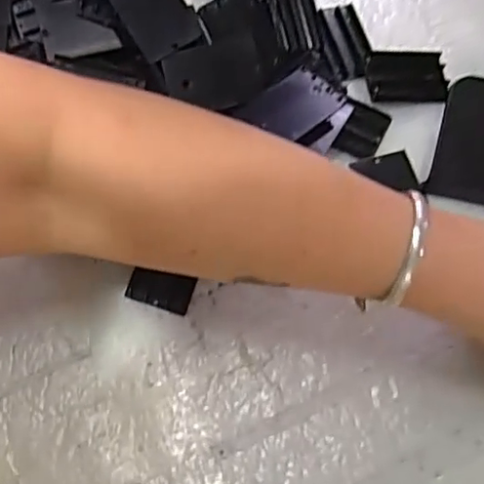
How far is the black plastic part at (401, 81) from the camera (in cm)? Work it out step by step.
Edges: (365, 80), (448, 81)
Real size ≈ 5.2 cm
Apparent size = √((448 − 365)² + (81 − 80)²) = 83 px
Focal length ≈ 580 px
Distance from the camera = focal length × real size / apparent size = 580 × 5.2 / 83 = 36.3 cm
